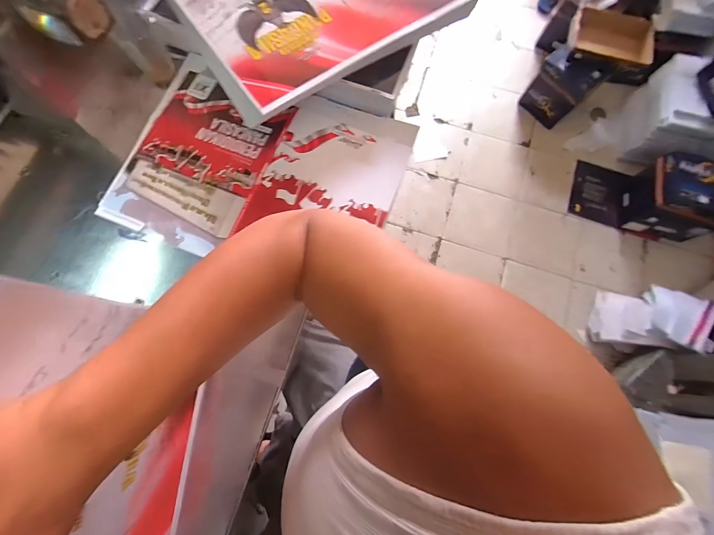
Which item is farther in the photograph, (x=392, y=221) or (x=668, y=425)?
(x=392, y=221)

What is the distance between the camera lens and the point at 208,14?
482 millimetres

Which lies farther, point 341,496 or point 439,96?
point 439,96

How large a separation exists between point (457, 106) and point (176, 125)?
4.339 ft

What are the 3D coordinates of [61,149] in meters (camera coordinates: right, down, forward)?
(-0.631, -0.252, 0.668)

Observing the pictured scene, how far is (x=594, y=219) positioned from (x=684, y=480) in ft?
3.225

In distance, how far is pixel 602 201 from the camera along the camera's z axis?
1.275 metres

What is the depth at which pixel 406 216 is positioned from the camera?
1.383m

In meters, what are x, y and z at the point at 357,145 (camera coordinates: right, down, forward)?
(0.000, -0.208, 0.534)

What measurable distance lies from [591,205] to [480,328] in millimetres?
1507

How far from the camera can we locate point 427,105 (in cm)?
144.1

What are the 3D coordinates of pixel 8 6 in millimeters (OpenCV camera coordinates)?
(-409, -307, 368)

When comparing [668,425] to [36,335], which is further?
[668,425]

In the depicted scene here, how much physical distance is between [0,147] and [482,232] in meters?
1.456

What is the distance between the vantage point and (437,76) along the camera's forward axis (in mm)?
1473

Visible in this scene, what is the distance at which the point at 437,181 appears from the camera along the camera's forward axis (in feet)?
4.501

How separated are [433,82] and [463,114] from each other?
21.0cm

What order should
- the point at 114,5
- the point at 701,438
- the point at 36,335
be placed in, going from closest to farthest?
1. the point at 36,335
2. the point at 114,5
3. the point at 701,438

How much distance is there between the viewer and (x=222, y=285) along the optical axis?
0.785ft

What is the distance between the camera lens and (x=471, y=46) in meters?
1.489

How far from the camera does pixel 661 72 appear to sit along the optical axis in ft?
4.206

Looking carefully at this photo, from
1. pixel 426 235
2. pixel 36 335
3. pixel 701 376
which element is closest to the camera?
pixel 36 335

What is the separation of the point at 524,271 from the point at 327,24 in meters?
1.061
